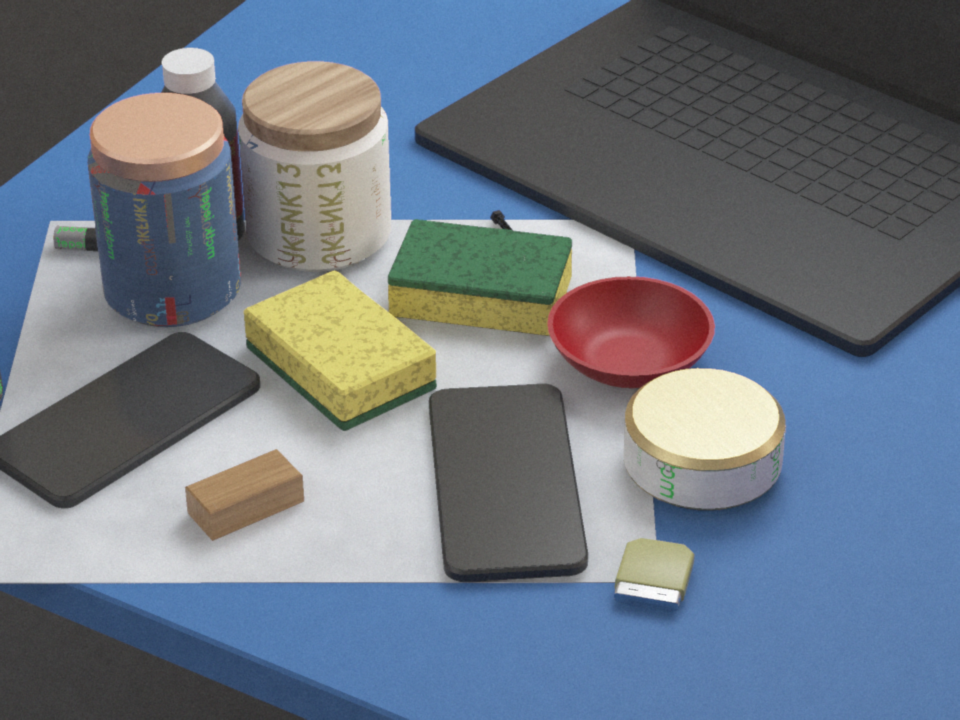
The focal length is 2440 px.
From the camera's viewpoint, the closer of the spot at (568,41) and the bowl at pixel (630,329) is the bowl at pixel (630,329).
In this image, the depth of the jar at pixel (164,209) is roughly 1.36 meters.
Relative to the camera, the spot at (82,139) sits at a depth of 1.58 meters.
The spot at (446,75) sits 1.64 meters from the camera.
